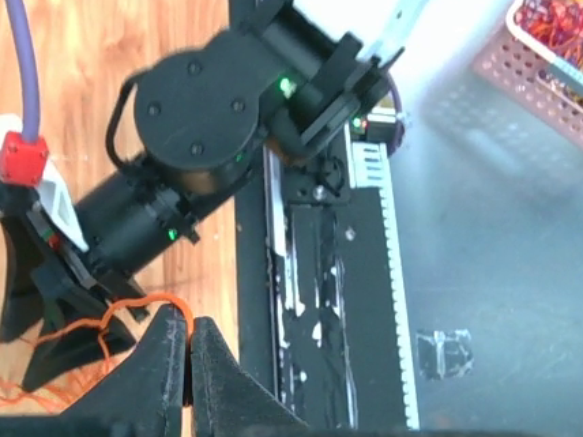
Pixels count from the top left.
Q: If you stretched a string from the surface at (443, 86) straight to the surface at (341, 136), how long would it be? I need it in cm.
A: 15.5cm
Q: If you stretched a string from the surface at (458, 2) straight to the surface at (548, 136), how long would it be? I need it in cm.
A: 19.4cm
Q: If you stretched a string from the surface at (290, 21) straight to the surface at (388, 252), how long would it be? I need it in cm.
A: 32.6cm
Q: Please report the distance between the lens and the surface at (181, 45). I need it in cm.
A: 62.4cm
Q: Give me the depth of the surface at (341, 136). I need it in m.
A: 0.637m
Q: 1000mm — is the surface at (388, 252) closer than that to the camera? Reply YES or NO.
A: YES
